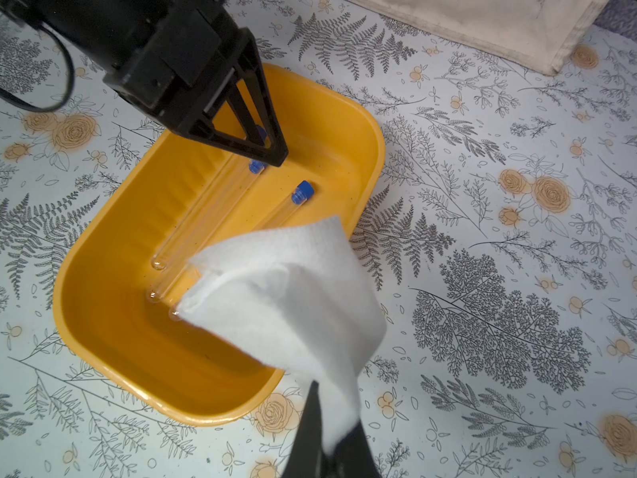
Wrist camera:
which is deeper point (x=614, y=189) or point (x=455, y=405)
Point (x=614, y=189).
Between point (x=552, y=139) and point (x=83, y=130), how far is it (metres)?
0.513 m.
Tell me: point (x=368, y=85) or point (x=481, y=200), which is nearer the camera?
Point (x=481, y=200).
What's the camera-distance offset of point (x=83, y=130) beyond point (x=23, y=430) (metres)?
0.082 m.
